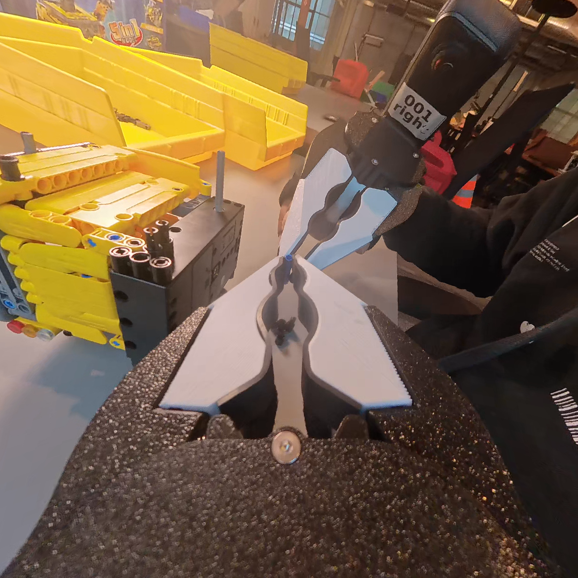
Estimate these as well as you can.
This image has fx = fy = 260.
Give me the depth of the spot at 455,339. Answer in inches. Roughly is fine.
10 inches.

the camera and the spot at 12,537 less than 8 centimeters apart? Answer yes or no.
No.

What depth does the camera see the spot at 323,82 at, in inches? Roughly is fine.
109 inches.

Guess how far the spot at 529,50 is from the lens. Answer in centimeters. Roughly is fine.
413 centimeters.

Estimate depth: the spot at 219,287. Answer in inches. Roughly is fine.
7 inches.

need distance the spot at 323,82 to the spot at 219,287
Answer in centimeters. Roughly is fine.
346 centimeters.

